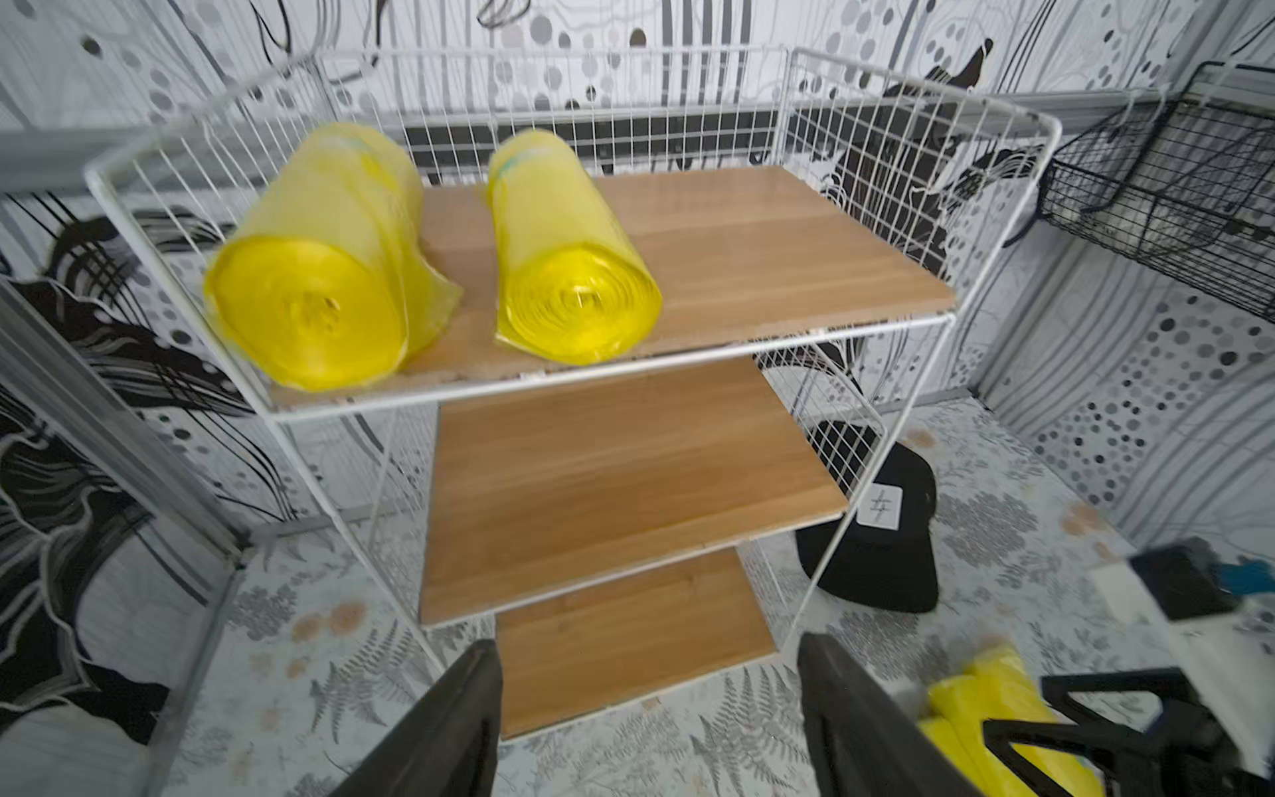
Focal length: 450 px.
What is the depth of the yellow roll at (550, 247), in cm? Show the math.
Physical span ~ 4.9 cm
Edges: (497, 251), (630, 242)
Apparent span = sqrt((630 - 497)**2 + (251 - 242)**2) = 133 px
Depth = focal length * physical span / apparent span = 450 * 4.9 / 133 = 16.6 cm
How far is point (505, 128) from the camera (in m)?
0.387
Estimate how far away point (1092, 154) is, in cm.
55.1
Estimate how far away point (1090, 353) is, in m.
0.650
